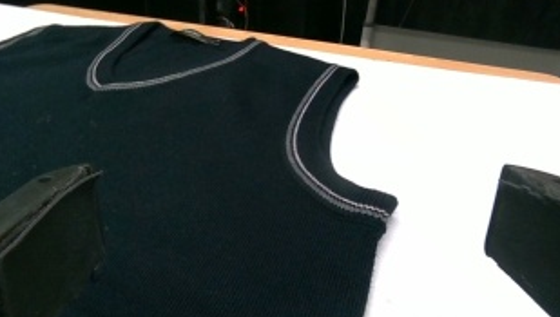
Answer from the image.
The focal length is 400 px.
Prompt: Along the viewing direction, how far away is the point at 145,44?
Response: about 42.5 cm

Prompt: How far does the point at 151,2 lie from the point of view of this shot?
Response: about 155.6 cm

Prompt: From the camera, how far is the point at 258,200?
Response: about 21.6 cm

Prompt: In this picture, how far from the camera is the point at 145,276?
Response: about 16.6 cm

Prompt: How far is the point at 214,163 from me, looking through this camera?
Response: about 23.9 cm

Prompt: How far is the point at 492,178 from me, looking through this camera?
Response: about 25.6 cm

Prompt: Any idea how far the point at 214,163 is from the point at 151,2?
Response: about 153.4 cm

